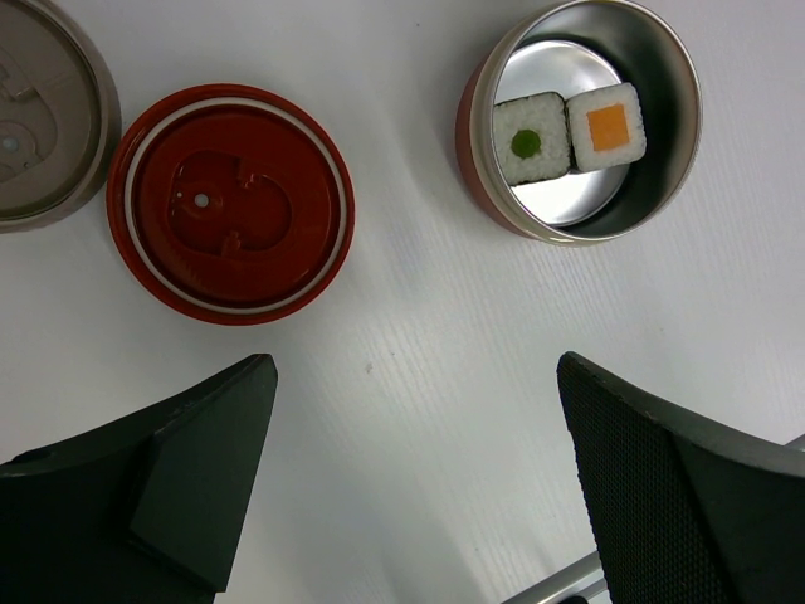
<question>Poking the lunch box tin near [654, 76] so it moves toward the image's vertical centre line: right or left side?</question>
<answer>Right.</answer>
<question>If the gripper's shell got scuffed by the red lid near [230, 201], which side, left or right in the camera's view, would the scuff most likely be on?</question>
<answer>Left.</answer>
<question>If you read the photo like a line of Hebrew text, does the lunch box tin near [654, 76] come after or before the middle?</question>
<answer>Before.</answer>
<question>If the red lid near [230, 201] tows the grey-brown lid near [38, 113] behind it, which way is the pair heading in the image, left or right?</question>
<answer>Right.</answer>
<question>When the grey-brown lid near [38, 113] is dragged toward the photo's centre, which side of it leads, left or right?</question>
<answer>Right.</answer>
